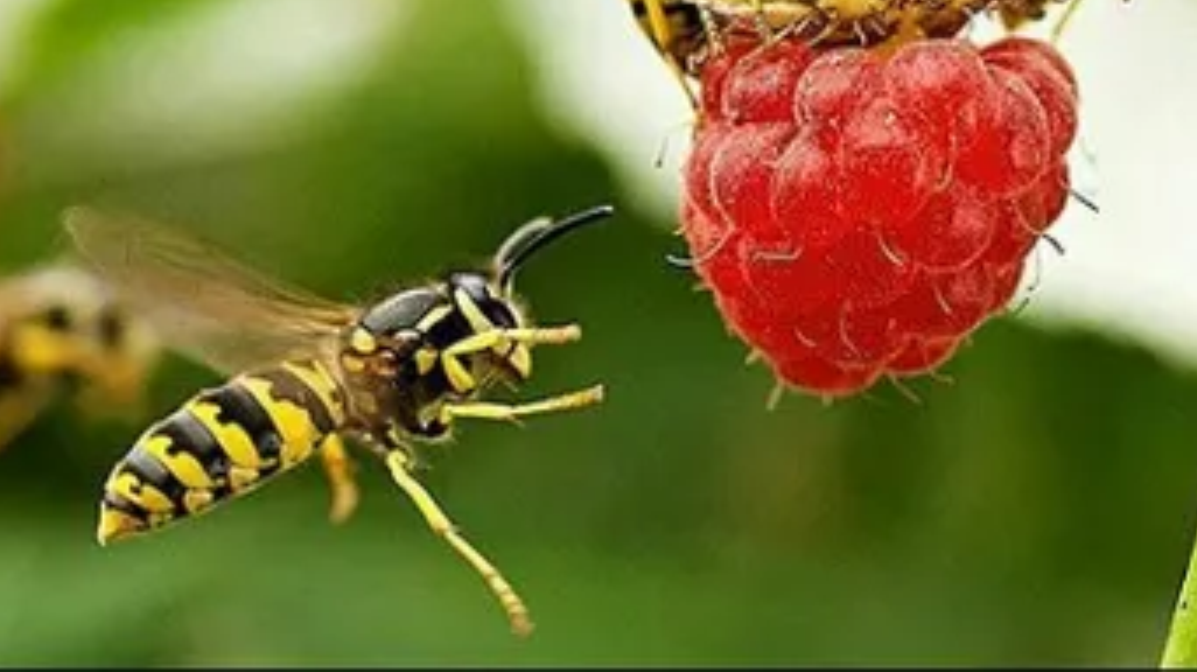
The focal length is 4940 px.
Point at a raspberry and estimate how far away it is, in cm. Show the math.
Location: (873, 197)
Edge pixels: (701, 278), (1076, 92)
Size in the image = √((1076 - 701)² + (278 - 92)²) = 419 px
True size ≈ 1.6 cm
Depth = focal length × true size / size in the image = 4940 × 1.6 / 419 = 18.9 cm
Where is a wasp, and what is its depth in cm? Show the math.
Location: (316, 376)
Edge pixels: (92, 264), (596, 390)
Size in the image = √((596 - 92)² + (390 - 264)²) = 520 px
True size ≈ 2.3 cm
Depth = focal length × true size / size in the image = 4940 × 2.3 / 520 = 21.9 cm
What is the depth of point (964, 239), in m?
0.19
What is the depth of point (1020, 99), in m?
0.19
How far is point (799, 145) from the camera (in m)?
0.19
